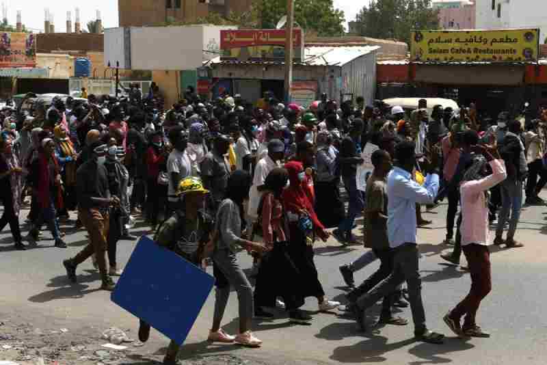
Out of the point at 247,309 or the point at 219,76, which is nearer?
the point at 247,309

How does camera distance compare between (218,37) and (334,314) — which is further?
(218,37)

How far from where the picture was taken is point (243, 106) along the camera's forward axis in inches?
731

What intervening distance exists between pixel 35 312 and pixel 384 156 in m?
3.78

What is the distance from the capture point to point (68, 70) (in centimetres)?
5631

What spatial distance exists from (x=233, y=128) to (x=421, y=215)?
137 inches

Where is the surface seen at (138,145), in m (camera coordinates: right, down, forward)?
(-2.06, -0.56, 13.21)

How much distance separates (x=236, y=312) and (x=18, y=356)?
7.08 ft

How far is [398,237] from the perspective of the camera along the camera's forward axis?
7293mm

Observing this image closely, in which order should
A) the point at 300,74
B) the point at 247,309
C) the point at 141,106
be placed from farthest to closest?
the point at 300,74 > the point at 141,106 > the point at 247,309

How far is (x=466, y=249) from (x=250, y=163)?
567 cm

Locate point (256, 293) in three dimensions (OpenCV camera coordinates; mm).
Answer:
(-165, 1050, 8164)

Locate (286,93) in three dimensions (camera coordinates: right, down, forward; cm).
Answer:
(33, -229, 2239)

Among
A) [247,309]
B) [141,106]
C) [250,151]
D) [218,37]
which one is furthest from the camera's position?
[218,37]

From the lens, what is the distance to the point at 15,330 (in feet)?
26.3

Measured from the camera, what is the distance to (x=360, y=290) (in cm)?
800

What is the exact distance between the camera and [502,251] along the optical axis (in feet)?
37.0

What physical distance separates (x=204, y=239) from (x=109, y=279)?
106 inches

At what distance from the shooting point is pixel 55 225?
11516mm

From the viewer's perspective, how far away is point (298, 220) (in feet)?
27.1

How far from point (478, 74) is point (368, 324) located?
73.8ft

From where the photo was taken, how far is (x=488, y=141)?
28.9 ft

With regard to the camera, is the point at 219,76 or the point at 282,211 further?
the point at 219,76
